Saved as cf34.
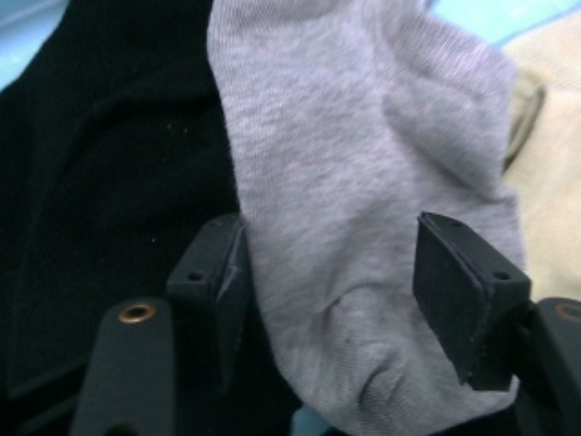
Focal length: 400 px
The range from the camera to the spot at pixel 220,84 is 9.3 centimeters.
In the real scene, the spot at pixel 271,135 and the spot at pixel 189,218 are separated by 3.2 centimeters, point to point.
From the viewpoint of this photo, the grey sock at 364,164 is 10.8 centimeters away.
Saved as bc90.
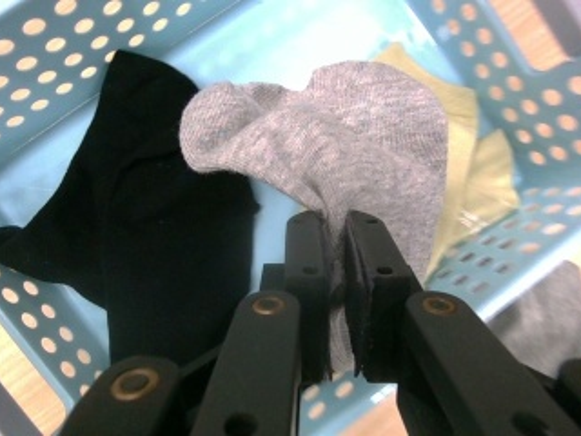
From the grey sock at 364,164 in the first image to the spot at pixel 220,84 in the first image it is 4.3 centimeters.
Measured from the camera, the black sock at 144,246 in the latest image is 21.5 centimeters away.
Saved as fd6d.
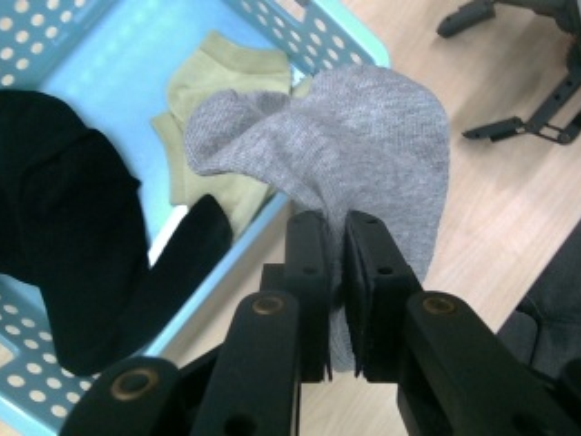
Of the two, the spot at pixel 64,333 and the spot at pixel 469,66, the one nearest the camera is the spot at pixel 64,333.
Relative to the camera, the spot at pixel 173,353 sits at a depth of 30.2 centimeters.
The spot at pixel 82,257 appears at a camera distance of 28.4 centimeters.
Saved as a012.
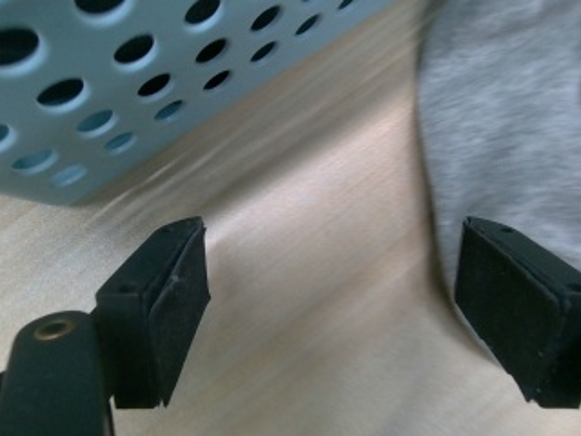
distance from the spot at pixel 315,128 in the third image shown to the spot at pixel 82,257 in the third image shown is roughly 23.1 centimeters
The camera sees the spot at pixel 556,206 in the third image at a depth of 32.2 centimeters.
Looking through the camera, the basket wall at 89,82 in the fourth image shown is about 7.4 centimeters away.
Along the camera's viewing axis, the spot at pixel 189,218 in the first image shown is 10.6 centimeters out.
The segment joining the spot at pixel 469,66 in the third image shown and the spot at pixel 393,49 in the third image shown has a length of 6.5 centimeters.
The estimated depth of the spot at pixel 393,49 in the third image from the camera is 31.4 centimeters.
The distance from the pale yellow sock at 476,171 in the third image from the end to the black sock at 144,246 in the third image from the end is 19.4 centimeters.
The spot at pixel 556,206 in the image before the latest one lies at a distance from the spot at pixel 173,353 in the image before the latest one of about 33.1 centimeters.
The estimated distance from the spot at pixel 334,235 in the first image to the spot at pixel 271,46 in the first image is 5.2 centimeters.
